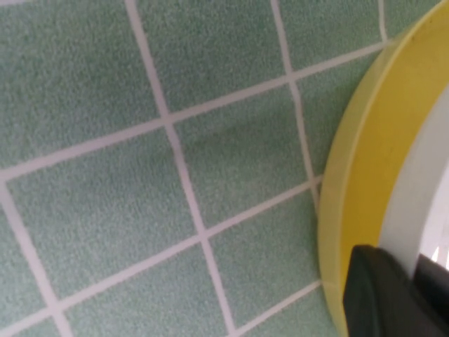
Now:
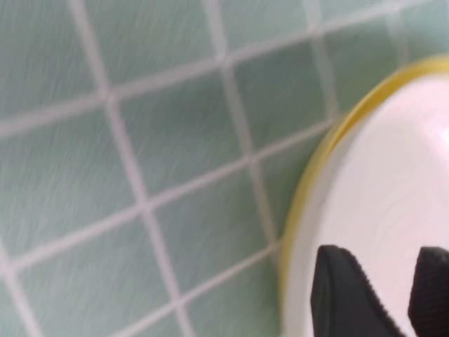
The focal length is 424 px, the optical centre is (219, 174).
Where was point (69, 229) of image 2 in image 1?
[66, 137]
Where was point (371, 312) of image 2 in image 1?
on the gripper
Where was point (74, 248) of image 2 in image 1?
[72, 160]
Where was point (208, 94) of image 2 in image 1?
out of view
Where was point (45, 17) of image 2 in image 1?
out of view
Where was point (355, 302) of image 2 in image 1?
on the gripper
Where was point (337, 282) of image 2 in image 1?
on the gripper
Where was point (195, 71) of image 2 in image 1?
out of view
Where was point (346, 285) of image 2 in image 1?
on the gripper
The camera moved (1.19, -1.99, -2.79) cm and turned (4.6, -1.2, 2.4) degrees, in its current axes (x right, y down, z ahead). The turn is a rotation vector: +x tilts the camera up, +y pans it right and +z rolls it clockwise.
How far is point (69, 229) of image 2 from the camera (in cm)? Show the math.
In image 1: (66, 137)
Lens distortion: small
With the camera's turn undone = (66, 137) rotated by (-4.6, 1.2, -2.4) degrees = (76, 177)
Disparity in y = 177 - 229 = -52 px
Pixels from centre = 177 - 174 = 3 px
Depth = (focal length * move down - pixels from centre * move ahead) / disparity = (424 * (-1.99) - 3 * (-2.79)) / (-52) = (-843.76 - (-8.37)) / (-52) = -835.39 / (-52) = 16.1 cm
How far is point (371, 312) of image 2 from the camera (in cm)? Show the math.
In image 1: it moves with the camera, so can't triangulate
Depth ≈ 7.9 cm
